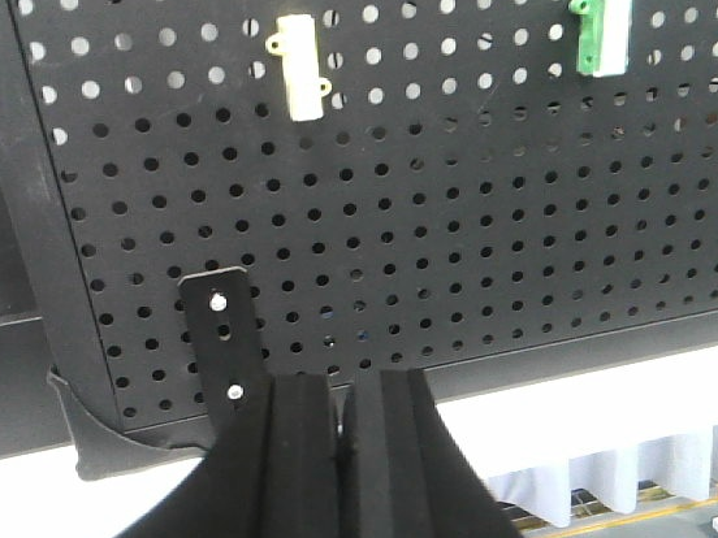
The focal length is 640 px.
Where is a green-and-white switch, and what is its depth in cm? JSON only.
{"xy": [601, 27], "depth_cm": 25.6}
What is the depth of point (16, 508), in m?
0.291
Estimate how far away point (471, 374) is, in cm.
32.0
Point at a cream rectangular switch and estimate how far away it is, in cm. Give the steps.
Position in the image: (299, 66)
Opposite edges: (285, 16), (312, 119)
Span in pixels = √((312 − 285)² + (119 − 16)²) = 106 px
Physical span ≈ 3.9 cm
Depth = focal length × physical span / span in pixels = 640 × 3.9 / 106 = 23.5 cm
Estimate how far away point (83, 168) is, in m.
0.249
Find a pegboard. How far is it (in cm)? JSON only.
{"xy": [484, 229], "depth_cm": 29.4}
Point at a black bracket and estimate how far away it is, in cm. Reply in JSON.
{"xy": [225, 339], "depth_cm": 28.3}
